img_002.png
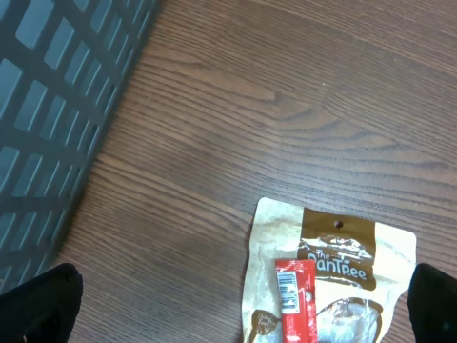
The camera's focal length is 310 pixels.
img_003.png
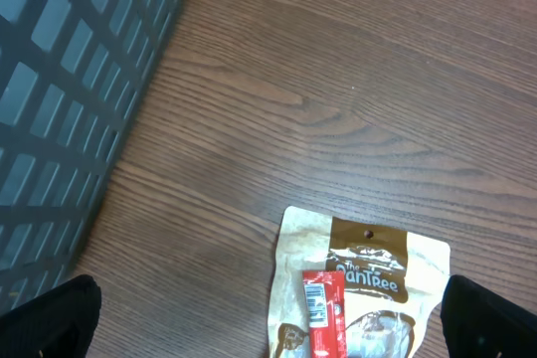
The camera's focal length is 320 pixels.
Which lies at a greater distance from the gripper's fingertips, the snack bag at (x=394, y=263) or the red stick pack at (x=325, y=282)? the snack bag
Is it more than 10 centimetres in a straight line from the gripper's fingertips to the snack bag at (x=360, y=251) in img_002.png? yes
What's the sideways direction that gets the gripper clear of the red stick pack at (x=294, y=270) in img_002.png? left
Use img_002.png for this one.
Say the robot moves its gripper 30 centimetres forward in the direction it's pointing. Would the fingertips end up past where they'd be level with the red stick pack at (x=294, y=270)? yes
